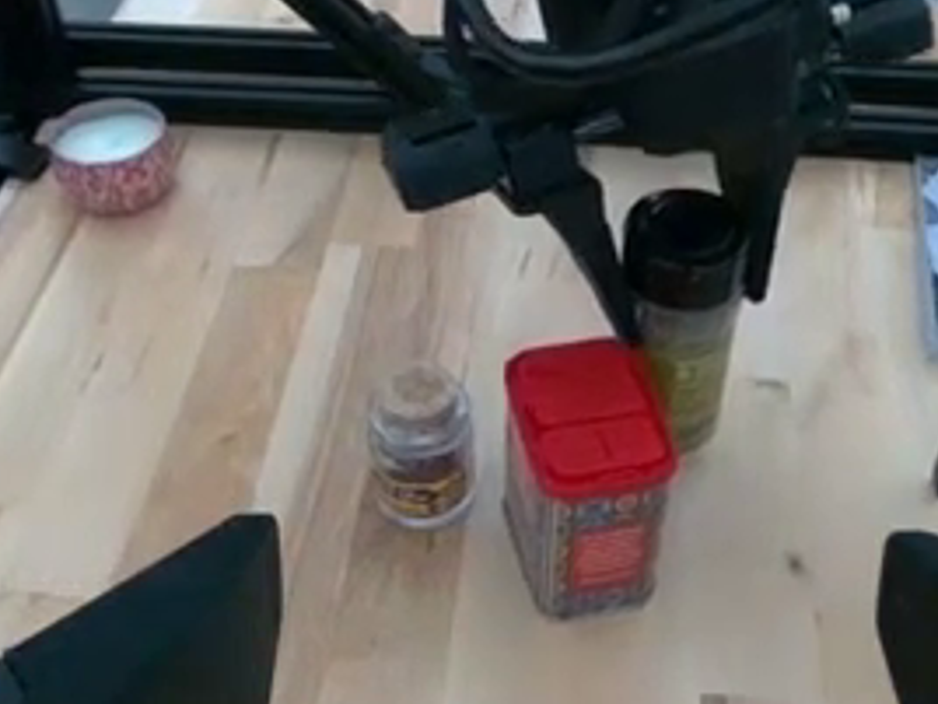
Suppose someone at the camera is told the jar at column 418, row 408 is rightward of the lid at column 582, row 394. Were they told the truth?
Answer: no
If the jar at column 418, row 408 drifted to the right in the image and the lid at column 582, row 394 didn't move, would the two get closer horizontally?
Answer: yes
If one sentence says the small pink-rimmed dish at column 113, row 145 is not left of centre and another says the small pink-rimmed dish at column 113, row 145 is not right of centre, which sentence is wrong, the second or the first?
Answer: the first
